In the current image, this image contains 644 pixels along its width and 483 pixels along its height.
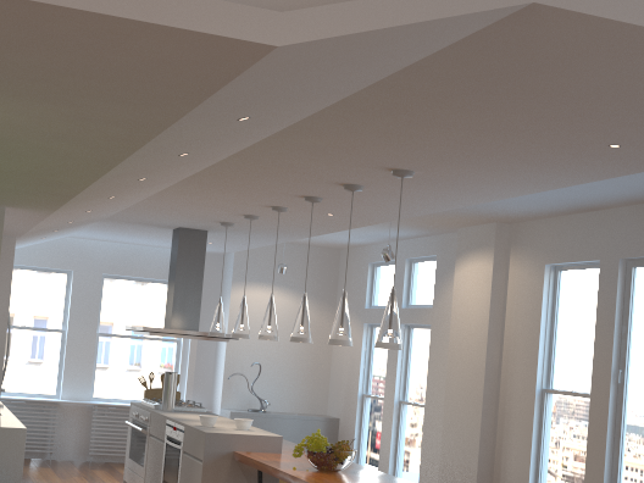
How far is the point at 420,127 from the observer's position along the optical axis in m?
4.85

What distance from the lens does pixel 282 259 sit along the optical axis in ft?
41.6

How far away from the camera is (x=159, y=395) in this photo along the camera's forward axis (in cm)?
1052

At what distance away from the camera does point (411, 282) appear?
1113cm

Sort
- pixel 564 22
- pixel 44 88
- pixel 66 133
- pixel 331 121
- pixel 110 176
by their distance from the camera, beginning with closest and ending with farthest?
pixel 564 22 < pixel 44 88 < pixel 66 133 < pixel 331 121 < pixel 110 176

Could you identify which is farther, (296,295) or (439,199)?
(296,295)

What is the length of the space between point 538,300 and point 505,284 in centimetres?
56

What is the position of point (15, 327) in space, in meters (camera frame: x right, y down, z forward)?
(-3.46, 0.97, 12.16)

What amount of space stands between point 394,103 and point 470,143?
0.79 meters

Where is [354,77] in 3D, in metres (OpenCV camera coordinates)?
(0.11, -0.57, 3.82)

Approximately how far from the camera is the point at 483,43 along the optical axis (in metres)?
3.51

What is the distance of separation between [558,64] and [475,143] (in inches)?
56.6

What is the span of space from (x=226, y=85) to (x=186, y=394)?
9.70 meters

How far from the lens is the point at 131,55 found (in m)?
3.01

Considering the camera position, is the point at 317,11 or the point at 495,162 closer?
the point at 317,11

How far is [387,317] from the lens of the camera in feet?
19.4

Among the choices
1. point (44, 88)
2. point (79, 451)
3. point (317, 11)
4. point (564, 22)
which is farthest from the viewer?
point (79, 451)

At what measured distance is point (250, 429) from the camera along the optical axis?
8.36 meters

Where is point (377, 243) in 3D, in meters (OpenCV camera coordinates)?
(0.61, 0.02, 11.82)

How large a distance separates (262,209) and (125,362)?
5.01m

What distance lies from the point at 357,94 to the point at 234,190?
3134 millimetres

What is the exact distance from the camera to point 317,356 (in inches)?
502

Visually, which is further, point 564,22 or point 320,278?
point 320,278
